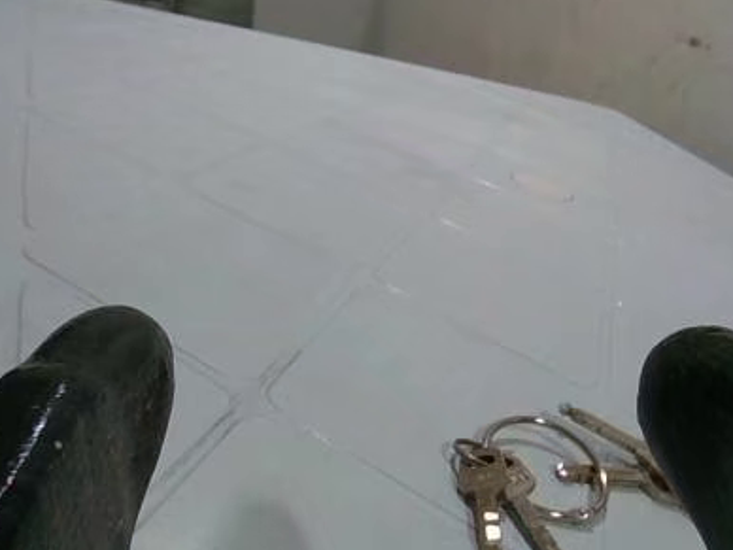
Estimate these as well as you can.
Estimate, in the real 3D scene, the distance from the point at (112,116) to the keys at (522,484).
1: 9 centimeters 2: 17 centimeters 3: 33 centimeters 4: 5 centimeters
3: 33 centimeters
What's the range from the camera to the keys at (522,484)?
1: 34 centimeters 2: 23 centimeters
2: 23 centimeters
Of the point at (112,116) and the point at (718,72), which is a longer way from the camera?
1: the point at (718,72) 2: the point at (112,116)
1: the point at (718,72)
What's the range from the camera to the point at (165,482)?
1: 19 centimeters 2: 82 centimeters 3: 40 centimeters 4: 9 centimeters
1: 19 centimeters
Report the depth value at the point at (276,494).
1: 157 centimeters 2: 40 centimeters 3: 20 centimeters 4: 79 centimeters
3: 20 centimeters
How far does the point at (356,269) lie from the point of view of this shot?
1: 19 centimeters 2: 35 centimeters
2: 35 centimeters
Measure how far the point at (356,269) and the point at (718,72) are from each other.
1: 49 centimeters 2: 81 centimeters
2: 81 centimeters
Find the real distance, not the image one, between the point at (375,407) and the point at (276,494).
1: 4 centimeters 2: 3 centimeters 3: 6 centimeters 4: 2 centimeters
3: 6 centimeters
